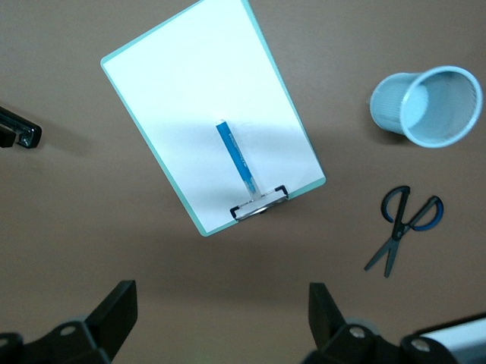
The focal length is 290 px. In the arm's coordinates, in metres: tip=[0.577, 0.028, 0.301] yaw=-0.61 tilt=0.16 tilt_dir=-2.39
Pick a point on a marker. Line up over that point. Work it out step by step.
Marker: at (237, 158)
Where the gripper would land: (241, 172)
Error right in the picture ~ -0.005 m
Error up in the picture ~ 0.022 m
Picture right, in the arm's axes = (cos(yaw), sin(yaw)) = (cos(-0.61), sin(-0.61)) = (0.820, -0.573)
Picture up, in the arm's axes = (-sin(yaw), cos(yaw)) = (0.573, 0.820)
Move = error right * picture right + error up * picture up = -0.005 * (0.820, -0.573) + 0.022 * (0.573, 0.820) = (0.009, 0.021) m
New position = tip + move = (0.577, 0.028) + (0.009, 0.021) = (0.586, 0.049) m
Distance to move = sqrt(0.009**2 + 0.021**2) = 0.023 m
Lined up to begin with (within 0.02 m)? 0.023 >= 0.02, so no
